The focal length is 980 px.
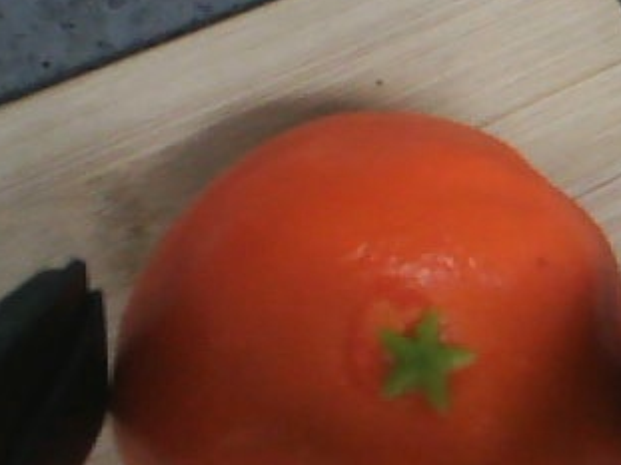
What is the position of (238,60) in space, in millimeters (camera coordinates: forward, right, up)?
(165, -12, 29)

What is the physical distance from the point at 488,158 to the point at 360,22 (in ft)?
0.192

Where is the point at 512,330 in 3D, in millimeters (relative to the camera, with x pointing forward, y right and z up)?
(105, 21, -10)

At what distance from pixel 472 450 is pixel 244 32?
0.088 m

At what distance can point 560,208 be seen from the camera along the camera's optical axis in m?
0.116

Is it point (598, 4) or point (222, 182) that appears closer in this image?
point (222, 182)

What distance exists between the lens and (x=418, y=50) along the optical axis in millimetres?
169

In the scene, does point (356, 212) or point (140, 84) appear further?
point (140, 84)

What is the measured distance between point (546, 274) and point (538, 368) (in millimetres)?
10

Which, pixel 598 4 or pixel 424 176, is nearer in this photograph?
pixel 424 176

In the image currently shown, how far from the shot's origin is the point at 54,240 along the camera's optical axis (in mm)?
161

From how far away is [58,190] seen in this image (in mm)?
161

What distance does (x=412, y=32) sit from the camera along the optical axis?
0.169 m

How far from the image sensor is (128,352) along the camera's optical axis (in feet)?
0.399

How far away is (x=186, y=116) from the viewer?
0.536ft

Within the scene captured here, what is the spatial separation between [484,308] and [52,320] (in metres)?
0.044

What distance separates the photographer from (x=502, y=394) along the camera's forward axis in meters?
0.104

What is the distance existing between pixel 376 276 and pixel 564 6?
0.299 feet

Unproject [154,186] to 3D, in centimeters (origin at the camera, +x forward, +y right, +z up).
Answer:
(16.3, -2.5, 0.8)

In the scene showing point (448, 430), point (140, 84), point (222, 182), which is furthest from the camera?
point (140, 84)

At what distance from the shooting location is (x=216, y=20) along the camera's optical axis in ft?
0.590

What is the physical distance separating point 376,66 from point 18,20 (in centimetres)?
6.4

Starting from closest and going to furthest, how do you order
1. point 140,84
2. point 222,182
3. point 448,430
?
point 448,430
point 222,182
point 140,84
